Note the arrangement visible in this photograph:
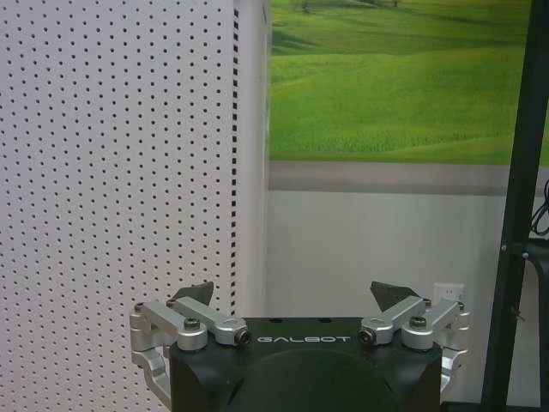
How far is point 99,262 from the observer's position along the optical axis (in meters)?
0.470

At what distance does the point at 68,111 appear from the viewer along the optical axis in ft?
1.438

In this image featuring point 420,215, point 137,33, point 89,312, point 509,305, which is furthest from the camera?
point 420,215

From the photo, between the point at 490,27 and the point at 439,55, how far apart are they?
0.448 ft

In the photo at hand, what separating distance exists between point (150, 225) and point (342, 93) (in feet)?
2.191

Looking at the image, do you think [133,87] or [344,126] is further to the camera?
[344,126]

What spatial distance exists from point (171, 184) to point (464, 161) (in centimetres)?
80.8

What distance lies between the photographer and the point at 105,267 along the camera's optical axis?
47.1 cm

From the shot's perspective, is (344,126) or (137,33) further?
(344,126)

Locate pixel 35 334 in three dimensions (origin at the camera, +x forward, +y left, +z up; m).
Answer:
(0.495, 0.354, -0.180)

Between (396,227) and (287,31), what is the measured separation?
0.614m

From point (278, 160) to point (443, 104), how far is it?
1.536 feet

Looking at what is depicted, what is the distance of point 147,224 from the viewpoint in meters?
0.456

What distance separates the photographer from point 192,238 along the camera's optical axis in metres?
0.456

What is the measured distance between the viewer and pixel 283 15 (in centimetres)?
89.4

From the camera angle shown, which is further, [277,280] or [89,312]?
[277,280]

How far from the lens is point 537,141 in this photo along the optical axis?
0.762m

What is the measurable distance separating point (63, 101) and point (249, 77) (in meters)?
0.246

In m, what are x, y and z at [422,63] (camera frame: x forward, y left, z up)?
(0.883, -0.387, 0.393)

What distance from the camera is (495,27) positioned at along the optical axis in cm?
85.5

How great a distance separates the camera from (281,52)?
90.8 centimetres

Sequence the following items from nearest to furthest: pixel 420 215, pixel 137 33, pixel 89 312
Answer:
pixel 137 33
pixel 89 312
pixel 420 215

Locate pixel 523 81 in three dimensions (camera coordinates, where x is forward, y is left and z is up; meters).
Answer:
(0.763, -0.566, 0.299)
